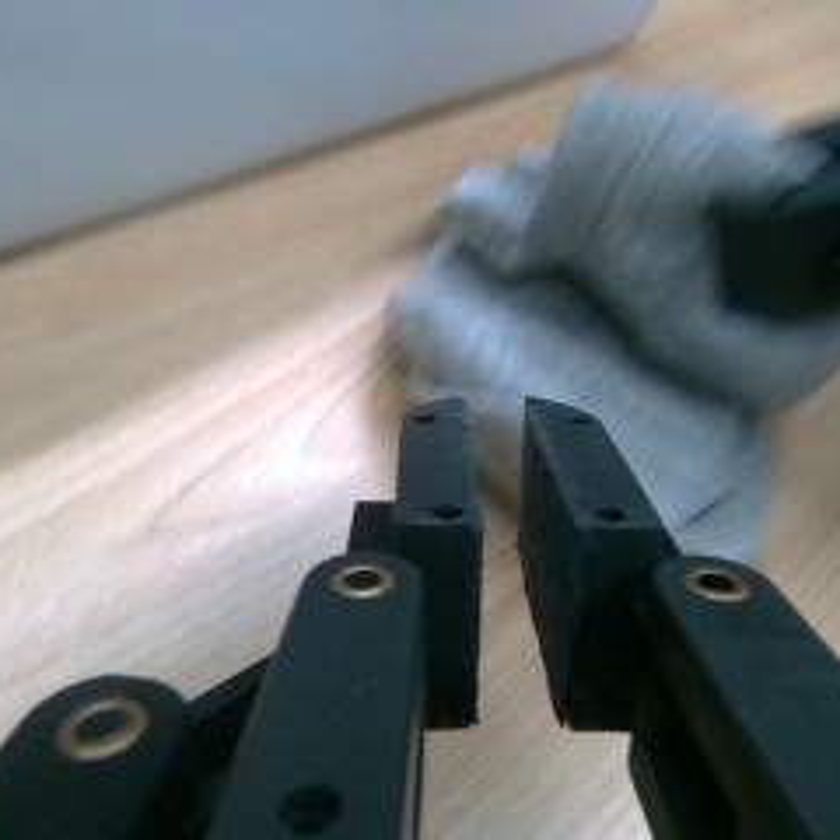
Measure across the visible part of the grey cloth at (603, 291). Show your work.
Physical span ≈ 8.1 cm
Opposite edges: (442, 214), (808, 390)
Apparent span = √((808 − 442)² + (390 − 214)²) = 406 px
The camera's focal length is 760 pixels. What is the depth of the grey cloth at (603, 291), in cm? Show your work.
Depth = focal length × physical span ÷ apparent span = 760 × 8.1 ÷ 406 = 15.2 cm
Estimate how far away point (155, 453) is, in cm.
13.2
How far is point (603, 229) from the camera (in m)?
0.140
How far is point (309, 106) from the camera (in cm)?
17.5
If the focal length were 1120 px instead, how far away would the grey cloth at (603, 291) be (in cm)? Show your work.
Depth = focal length × physical span ÷ apparent span = 1120 × 8.1 ÷ 406 = 22.3 cm
